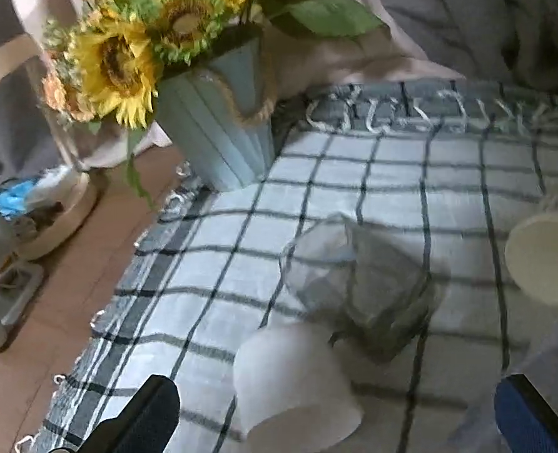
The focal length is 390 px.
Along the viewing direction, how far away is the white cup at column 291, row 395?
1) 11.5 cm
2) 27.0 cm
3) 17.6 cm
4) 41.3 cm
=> 3) 17.6 cm
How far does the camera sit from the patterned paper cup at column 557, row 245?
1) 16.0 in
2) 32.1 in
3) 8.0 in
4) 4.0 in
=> 3) 8.0 in
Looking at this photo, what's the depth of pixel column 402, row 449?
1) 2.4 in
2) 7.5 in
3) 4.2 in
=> 2) 7.5 in
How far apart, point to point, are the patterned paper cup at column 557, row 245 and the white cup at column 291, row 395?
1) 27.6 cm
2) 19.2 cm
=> 2) 19.2 cm
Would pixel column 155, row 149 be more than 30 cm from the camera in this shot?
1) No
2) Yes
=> 2) Yes
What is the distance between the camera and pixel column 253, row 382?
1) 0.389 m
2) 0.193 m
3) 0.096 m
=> 2) 0.193 m
